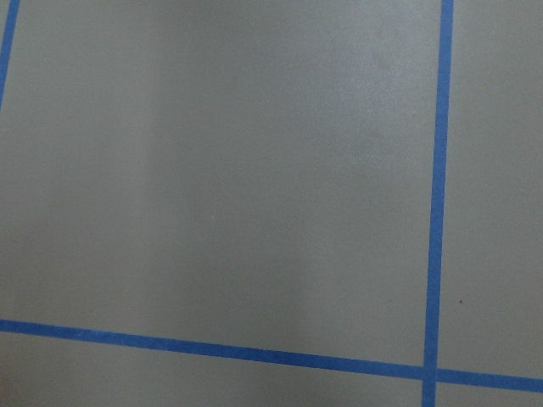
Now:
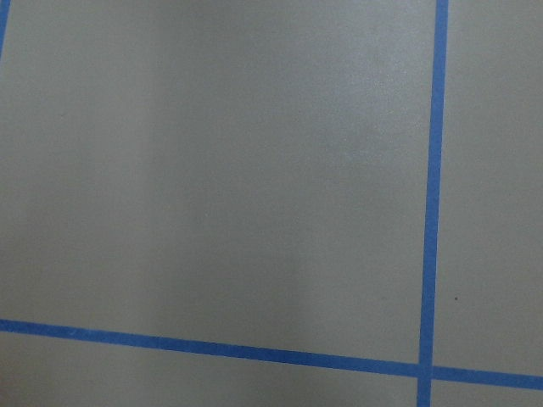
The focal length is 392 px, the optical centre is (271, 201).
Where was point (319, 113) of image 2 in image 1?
[325, 116]
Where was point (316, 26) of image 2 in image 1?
[322, 31]
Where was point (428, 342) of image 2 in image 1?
[433, 345]
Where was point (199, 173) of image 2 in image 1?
[206, 176]
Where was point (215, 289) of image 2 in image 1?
[221, 291]
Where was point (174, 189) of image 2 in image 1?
[180, 192]
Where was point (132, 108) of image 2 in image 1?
[139, 111]
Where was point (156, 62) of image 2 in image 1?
[163, 66]
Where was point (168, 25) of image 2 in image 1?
[175, 29]
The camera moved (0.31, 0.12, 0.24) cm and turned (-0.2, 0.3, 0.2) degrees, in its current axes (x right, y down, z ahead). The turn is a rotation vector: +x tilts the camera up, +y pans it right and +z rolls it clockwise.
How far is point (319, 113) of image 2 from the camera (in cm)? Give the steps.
In image 1: (325, 116)
Lens distortion: small
Corrected for the turn = (325, 116) rotated by (0.2, -0.3, -0.2) degrees = (323, 114)
Disparity in x = 323 - 319 = 4 px, too small to triangulate
Depth ≈ 33.2 cm
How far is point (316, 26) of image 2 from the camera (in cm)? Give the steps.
In image 1: (322, 31)
Lens distortion: small
Corrected for the turn = (322, 31) rotated by (0.2, -0.3, -0.2) degrees = (319, 29)
Disparity in x = 319 - 316 = 3 px, too small to triangulate
Depth ≈ 34.0 cm
